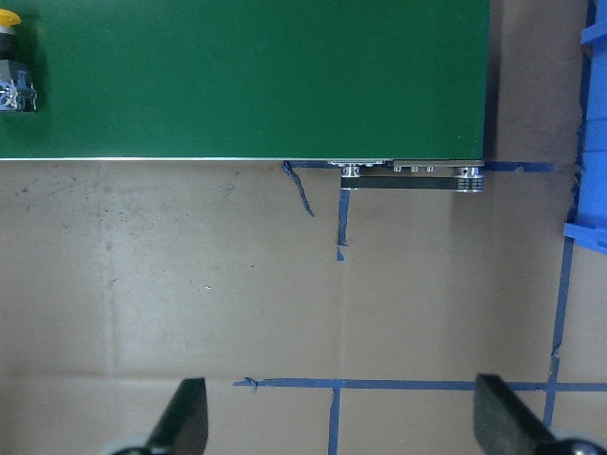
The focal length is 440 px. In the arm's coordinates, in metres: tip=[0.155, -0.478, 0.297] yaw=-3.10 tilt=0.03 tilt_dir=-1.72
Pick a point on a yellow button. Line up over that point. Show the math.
Yellow button: at (9, 19)
Spot straight below the gripper: (316, 259)
Gap right in the picture ≈ -0.248 m
Gap up in the picture ≈ 0.217 m
Picture right, in the arm's axes = (cos(yaw), sin(yaw)) = (cos(-3.10), sin(-3.10)) = (-0.999, -0.042)
Picture up, in the arm's axes = (-sin(yaw), cos(yaw)) = (0.042, -0.999)
Move = gap right * picture right + gap up * picture up = -0.248 * (-0.999, -0.042) + 0.217 * (0.042, -0.999) = (0.257, -0.206) m
New position = tip + move = (0.155, -0.478) + (0.257, -0.206) = (0.412, -0.684) m
Distance to move = sqrt(0.257^2 + (-0.206)^2) = 0.329 m
Lined up before moving (within 0.02 m)? 0.329 >= 0.02, so no
